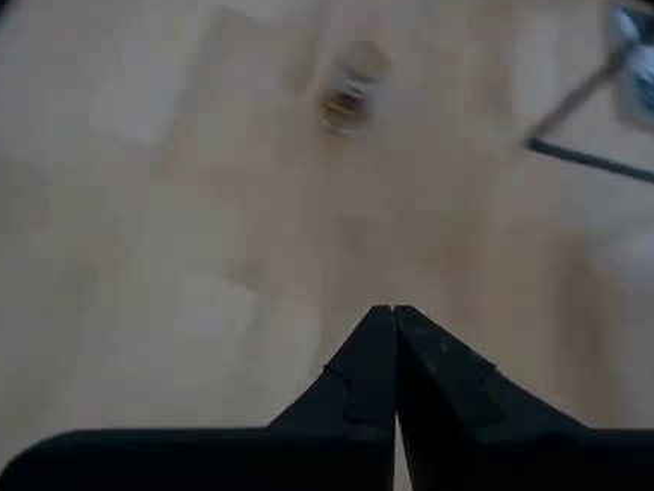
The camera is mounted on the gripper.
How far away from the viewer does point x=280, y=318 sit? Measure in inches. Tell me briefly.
From the lens, point x=280, y=318 is about 11.9 in away.

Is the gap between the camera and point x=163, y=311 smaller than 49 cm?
yes

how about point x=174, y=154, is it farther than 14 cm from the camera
yes

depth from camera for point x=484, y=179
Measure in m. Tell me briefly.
From the lens, point x=484, y=179 is about 0.383 m away.

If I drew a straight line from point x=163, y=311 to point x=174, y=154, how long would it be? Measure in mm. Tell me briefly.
The direct distance between point x=163, y=311 and point x=174, y=154 works out to 104 mm.

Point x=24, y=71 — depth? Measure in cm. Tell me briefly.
Point x=24, y=71 is at a depth of 31.8 cm.

